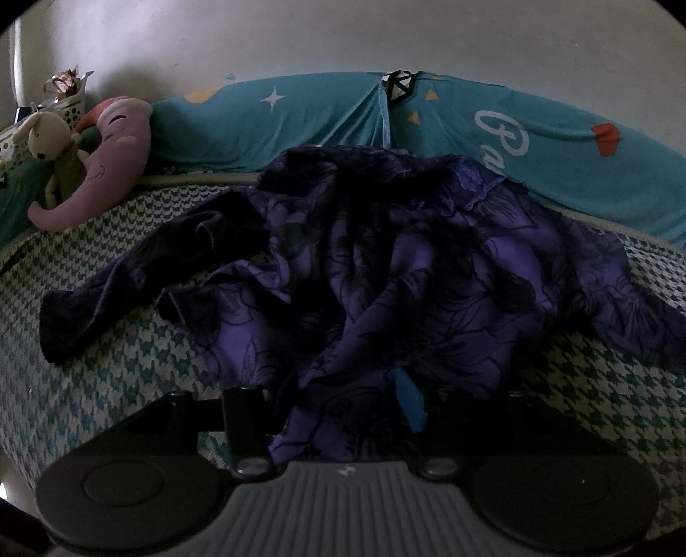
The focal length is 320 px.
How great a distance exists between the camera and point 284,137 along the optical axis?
46.0 centimetres

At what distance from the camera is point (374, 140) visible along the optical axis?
42.0 centimetres

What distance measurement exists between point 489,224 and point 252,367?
0.875ft

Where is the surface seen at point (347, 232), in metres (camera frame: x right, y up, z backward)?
(0.001, 0.055, -0.277)

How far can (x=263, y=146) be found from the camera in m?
0.478

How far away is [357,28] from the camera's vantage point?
401 mm

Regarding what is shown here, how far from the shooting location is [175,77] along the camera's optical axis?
52.7 cm

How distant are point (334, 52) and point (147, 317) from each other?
0.506m

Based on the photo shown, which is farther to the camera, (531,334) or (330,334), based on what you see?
(330,334)

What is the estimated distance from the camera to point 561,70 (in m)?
0.332

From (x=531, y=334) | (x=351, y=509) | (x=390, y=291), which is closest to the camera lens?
(x=351, y=509)

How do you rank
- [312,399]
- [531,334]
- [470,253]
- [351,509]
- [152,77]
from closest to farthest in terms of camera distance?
[351,509] < [312,399] < [531,334] < [470,253] < [152,77]

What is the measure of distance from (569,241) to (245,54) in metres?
0.631

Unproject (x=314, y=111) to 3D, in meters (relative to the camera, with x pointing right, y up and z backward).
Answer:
(-0.047, 0.283, -0.432)

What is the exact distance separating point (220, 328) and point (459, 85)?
0.438 m

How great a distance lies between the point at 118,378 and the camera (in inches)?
8.24

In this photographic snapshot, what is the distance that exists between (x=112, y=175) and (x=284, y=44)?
38.4 cm

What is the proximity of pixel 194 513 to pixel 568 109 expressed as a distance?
1.811ft

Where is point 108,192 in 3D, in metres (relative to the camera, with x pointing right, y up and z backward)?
(-0.402, 0.176, -0.414)

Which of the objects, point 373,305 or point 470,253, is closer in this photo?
point 373,305

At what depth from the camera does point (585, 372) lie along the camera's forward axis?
19.8 centimetres

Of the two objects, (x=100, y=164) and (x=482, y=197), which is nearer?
(x=482, y=197)

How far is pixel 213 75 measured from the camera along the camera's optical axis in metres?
0.511
